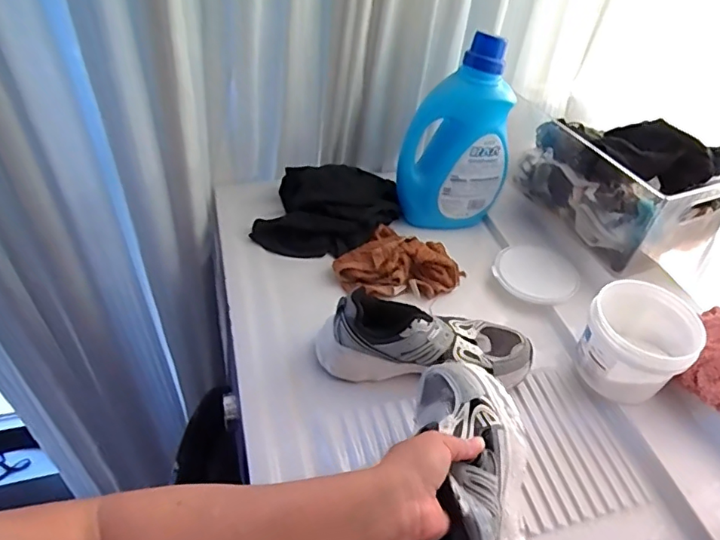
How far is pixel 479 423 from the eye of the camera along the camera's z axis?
454 mm

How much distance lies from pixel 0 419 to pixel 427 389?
135.4 cm

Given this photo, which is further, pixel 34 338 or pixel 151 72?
pixel 34 338

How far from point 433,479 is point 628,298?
41.1cm

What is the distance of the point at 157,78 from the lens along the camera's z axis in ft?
2.44

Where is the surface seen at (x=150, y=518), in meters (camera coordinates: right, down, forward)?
(-0.130, 0.156, 0.331)

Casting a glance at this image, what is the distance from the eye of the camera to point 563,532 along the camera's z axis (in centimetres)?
49.6

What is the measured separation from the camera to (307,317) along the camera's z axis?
669 millimetres

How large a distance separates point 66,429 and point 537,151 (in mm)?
995

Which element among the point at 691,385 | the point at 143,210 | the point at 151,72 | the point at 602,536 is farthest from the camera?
the point at 143,210

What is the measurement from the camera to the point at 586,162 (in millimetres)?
699

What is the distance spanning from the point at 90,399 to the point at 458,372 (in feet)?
2.61

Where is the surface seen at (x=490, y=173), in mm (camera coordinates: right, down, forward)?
(196, -144, 782)

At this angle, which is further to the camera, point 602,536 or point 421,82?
point 421,82

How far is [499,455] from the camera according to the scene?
0.43 metres

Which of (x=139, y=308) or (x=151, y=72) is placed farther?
(x=139, y=308)

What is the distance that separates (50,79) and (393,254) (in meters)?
0.47

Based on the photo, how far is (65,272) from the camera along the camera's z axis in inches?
34.06

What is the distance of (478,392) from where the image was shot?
0.47 metres

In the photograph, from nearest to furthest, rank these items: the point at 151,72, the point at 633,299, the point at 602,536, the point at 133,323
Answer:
the point at 602,536
the point at 633,299
the point at 151,72
the point at 133,323

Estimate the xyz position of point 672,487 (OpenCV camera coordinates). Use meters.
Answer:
(0.355, 0.247, 0.555)

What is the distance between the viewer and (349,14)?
28.30 inches

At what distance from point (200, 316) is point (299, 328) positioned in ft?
1.12
